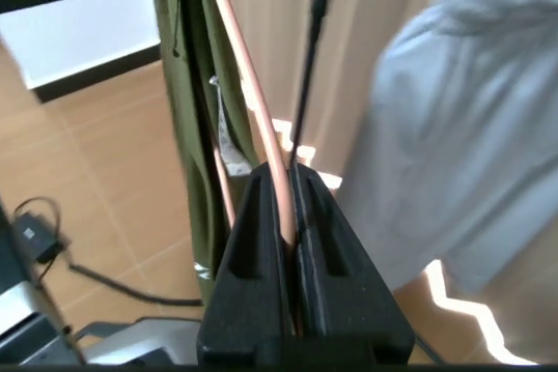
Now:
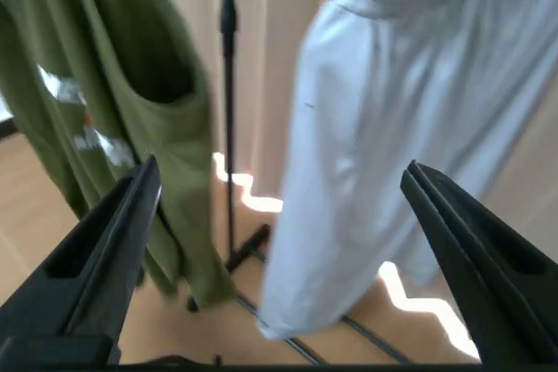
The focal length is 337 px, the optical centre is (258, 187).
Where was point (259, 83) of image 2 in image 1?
[339, 63]
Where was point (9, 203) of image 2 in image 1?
[96, 142]
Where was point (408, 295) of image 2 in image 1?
[448, 294]
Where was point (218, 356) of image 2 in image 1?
hidden
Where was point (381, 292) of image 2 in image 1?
[423, 287]
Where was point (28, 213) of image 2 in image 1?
[111, 154]
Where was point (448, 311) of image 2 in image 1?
[490, 318]
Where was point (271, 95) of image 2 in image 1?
[348, 77]
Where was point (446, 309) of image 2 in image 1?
[488, 315]
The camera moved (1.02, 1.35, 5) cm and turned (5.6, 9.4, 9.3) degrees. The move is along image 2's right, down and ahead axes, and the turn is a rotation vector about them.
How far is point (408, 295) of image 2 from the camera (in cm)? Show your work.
Match in image 1: (448, 294)
Lens distortion: small
With the camera's turn undone = (448, 294) rotated by (-5.6, -9.4, -9.3) degrees = (402, 295)
Disparity in x = 402 - 408 = -6 px, too small to triangulate
Depth by eye ≈ 97.4 cm
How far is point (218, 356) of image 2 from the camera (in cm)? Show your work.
Match in image 1: hidden, so can't triangulate
Depth by eye ≈ 90.6 cm
